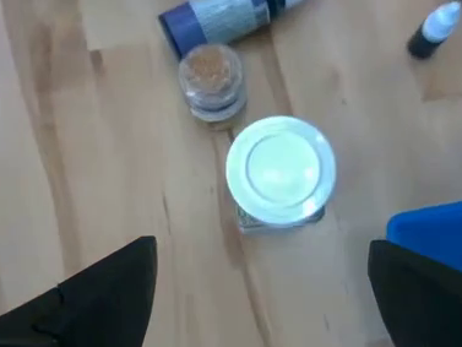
Question: Taking the top-left corner as the origin, which would have the maximum y pixel coordinate, the purple bottle seen at 237,11 or the small spice jar seen at 210,77?
Answer: the small spice jar

Question: Rotating the picture 90 degrees counterclockwise, which would sit farther left, the small spice jar seen at 210,77 or the purple bottle seen at 237,11?
Answer: the purple bottle

